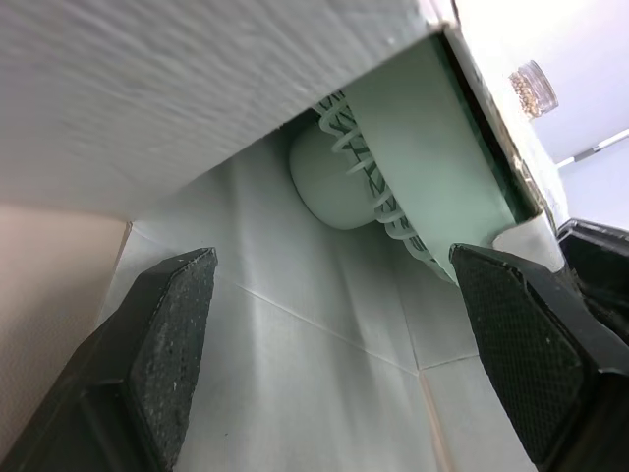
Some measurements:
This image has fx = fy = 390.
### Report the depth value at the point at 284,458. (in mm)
105

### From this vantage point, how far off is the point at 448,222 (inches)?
4.2

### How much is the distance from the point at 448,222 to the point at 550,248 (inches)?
1.1

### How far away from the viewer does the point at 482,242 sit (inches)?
4.2

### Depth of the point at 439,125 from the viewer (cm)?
9.1

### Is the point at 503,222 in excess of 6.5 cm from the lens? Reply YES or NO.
YES

